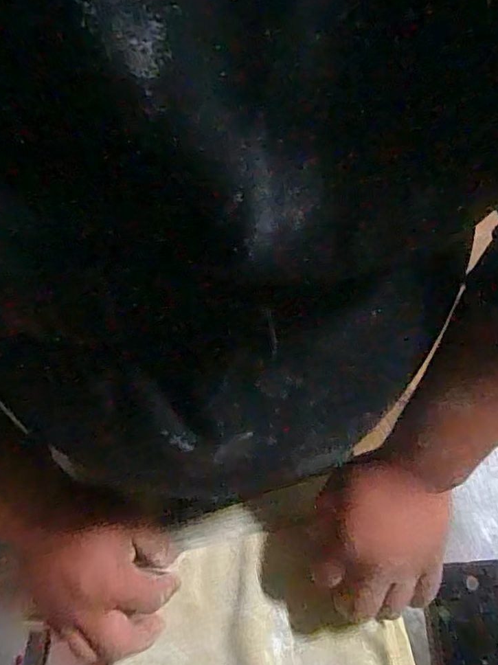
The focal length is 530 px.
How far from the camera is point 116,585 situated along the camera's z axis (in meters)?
0.396

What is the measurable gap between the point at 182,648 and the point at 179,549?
3.06 inches

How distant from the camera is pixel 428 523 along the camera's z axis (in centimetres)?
38.4

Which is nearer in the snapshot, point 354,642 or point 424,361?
point 424,361

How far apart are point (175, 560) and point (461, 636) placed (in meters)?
0.258

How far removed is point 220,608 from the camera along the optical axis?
445 millimetres

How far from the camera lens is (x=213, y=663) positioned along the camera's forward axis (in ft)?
1.409

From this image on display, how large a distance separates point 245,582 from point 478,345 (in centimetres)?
27.8

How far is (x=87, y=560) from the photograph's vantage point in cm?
39.1

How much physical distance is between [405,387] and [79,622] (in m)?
0.296

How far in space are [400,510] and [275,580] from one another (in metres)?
0.130

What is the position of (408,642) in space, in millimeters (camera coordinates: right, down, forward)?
(141, 274, 443)

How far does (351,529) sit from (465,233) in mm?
237

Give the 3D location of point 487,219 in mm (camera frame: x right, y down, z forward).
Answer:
(155, -73, 335)

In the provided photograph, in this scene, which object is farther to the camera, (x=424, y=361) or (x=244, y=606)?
(x=244, y=606)

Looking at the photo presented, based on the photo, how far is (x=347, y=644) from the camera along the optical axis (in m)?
0.420

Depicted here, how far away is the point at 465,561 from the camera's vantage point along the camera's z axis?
0.463 m

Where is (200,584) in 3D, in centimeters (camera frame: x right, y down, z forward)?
(-3.9, 21.7, 45.5)

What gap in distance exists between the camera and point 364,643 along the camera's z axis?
41.6 centimetres

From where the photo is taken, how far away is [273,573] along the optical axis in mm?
442
